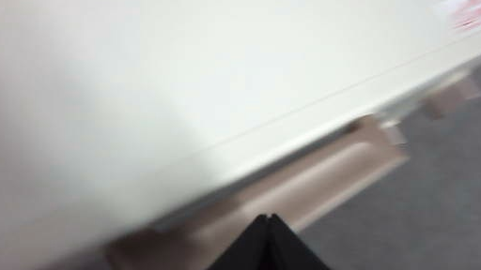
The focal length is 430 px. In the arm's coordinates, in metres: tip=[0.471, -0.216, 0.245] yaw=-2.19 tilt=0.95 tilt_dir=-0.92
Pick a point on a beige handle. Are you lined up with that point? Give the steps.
Beige handle: pixel (270, 200)
Going straight down, the gripper lands at: (248, 261)
Gap right in the picture ≈ 0.014 m
Gap up in the picture ≈ 0.030 m
Picture right, in the arm's axes = (cos(yaw), sin(yaw)) = (cos(-2.19), sin(-2.19)) = (-0.580, -0.814)
Picture up, in the arm's axes = (-sin(yaw), cos(yaw)) = (0.814, -0.580)
Move = gap right · picture right + gap up · picture up = 0.014 · (-0.580, -0.814) + 0.030 · (0.814, -0.580) = (0.016, -0.029) m
New position = tip + move = (0.471, -0.216) + (0.016, -0.029) = (0.487, -0.245) m
Length of the move = √(0.016² + (-0.029)²) = 0.033 m
Lined up (within 0.02 m)? 0.033 ≥ 0.02, so no
